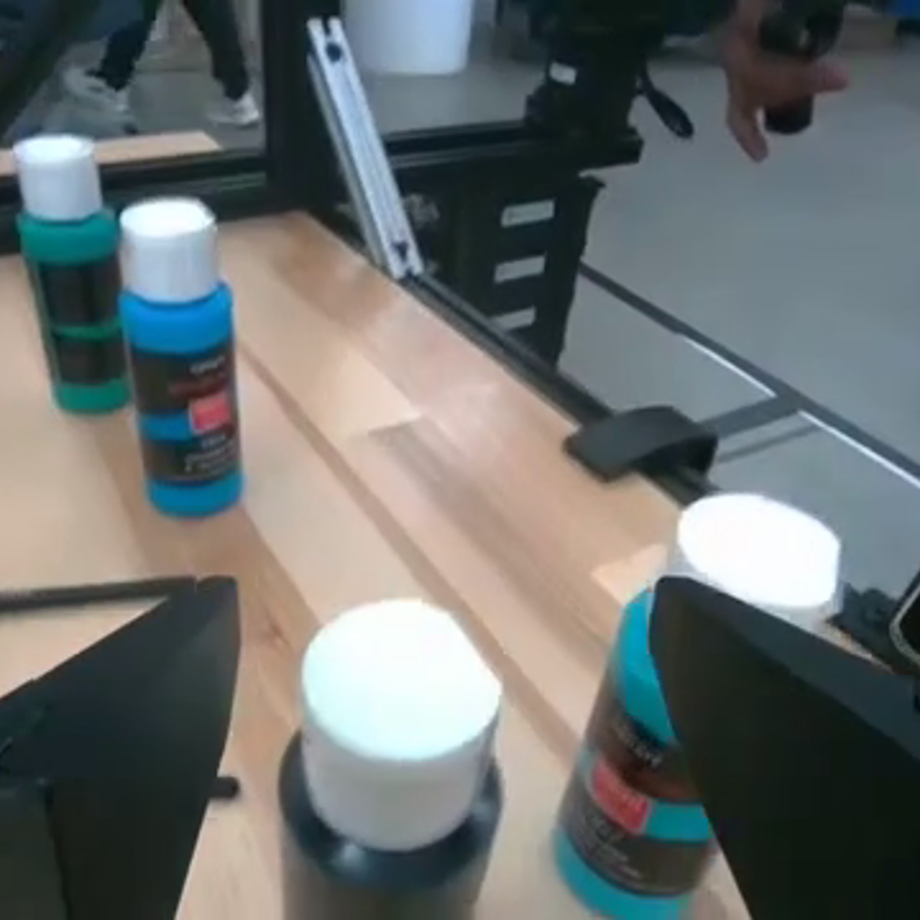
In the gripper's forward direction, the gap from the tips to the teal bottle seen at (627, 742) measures 3 centimetres.
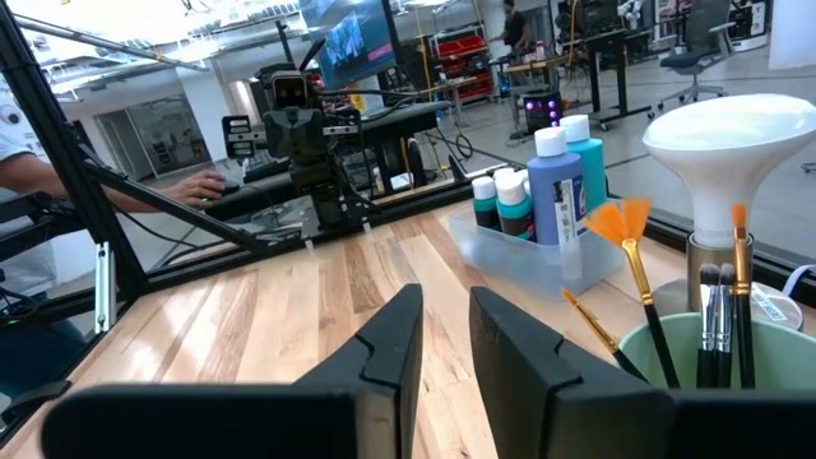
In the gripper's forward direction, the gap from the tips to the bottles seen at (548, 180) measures 28 centimetres.
